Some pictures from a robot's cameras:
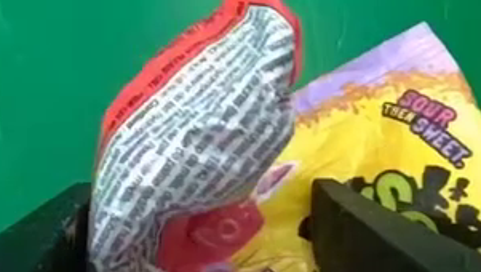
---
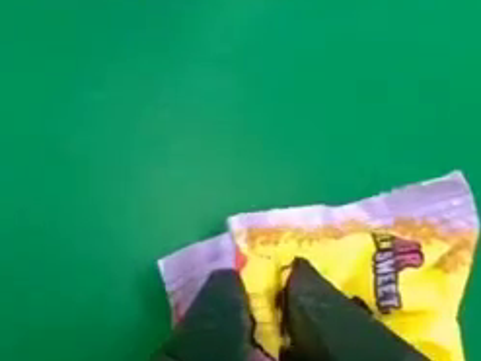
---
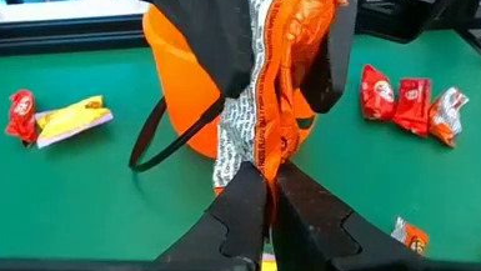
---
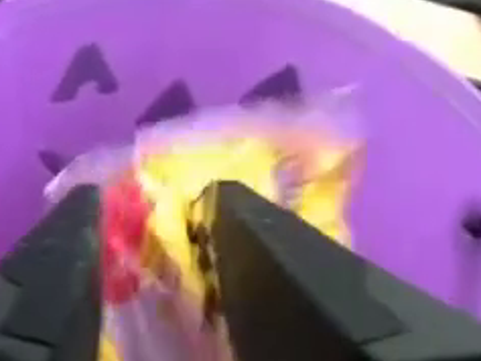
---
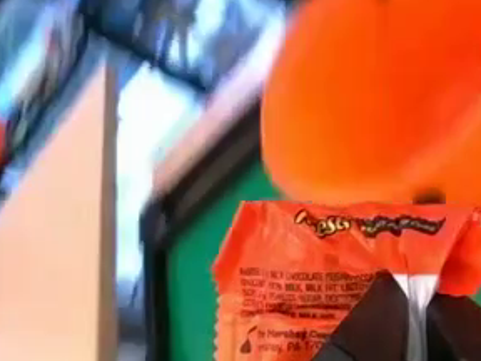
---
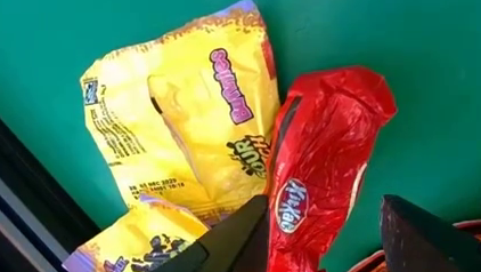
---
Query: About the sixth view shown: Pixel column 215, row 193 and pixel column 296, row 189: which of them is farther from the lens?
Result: pixel column 215, row 193
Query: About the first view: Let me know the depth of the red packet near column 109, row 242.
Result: 8.1 centimeters
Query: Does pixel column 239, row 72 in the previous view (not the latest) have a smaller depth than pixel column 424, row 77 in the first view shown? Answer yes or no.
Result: no
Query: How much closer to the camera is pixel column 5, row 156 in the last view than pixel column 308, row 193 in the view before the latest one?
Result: 11.5 centimeters
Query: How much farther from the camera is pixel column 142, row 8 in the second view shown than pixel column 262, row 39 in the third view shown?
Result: 2.4 centimeters
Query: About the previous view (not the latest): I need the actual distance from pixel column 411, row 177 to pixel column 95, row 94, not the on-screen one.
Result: 90.8 centimeters
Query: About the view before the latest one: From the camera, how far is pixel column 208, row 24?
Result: 299.8 centimeters
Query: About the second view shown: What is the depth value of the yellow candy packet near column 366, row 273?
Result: 11.6 centimeters
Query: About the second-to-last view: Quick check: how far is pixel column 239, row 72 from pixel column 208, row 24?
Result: 244.0 centimeters
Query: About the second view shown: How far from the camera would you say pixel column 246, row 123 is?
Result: 12.8 centimeters
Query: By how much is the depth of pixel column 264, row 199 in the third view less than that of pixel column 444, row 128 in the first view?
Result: 2.7 centimeters
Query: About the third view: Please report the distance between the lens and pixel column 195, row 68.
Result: 30.1 centimeters
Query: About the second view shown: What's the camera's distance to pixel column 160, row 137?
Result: 12.2 centimeters
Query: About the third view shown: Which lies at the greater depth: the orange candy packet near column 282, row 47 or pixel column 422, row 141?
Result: pixel column 422, row 141
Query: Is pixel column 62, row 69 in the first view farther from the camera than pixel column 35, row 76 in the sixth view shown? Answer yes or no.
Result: no
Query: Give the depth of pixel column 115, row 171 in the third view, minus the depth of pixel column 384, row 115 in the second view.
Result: 25.2 centimeters
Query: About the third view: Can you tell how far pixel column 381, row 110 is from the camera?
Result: 43.9 centimeters
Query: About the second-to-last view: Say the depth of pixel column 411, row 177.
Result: 22.6 centimeters
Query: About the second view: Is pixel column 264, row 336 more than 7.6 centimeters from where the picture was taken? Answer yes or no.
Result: yes
